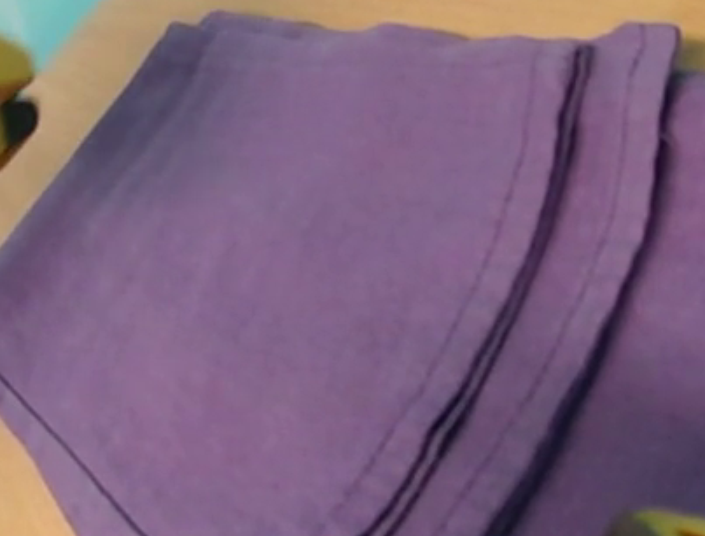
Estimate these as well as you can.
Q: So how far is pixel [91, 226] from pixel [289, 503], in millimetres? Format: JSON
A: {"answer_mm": 211}
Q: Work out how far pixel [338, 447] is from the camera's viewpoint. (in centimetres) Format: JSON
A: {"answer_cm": 21.6}
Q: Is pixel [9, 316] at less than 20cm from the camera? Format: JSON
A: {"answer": false}
